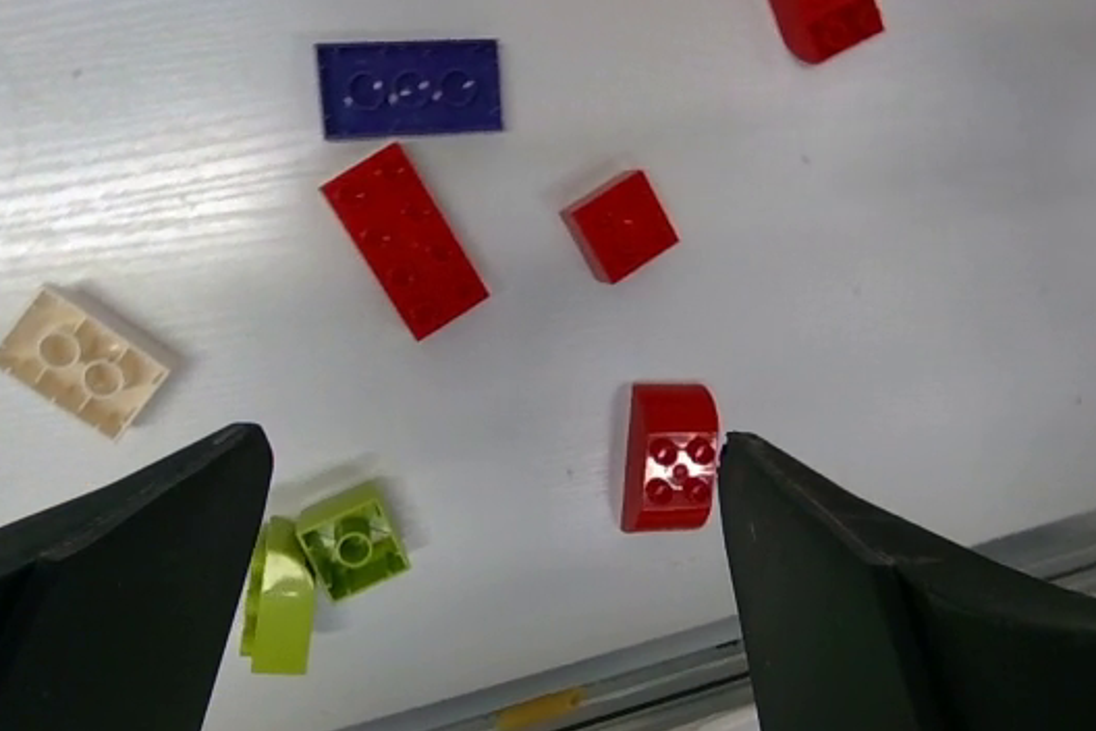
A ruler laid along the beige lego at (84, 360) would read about 46 mm.
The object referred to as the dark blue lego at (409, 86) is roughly 63 mm long.
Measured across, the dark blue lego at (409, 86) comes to 32 mm.
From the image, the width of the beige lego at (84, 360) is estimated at 30 mm.
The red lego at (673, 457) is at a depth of 324 mm.
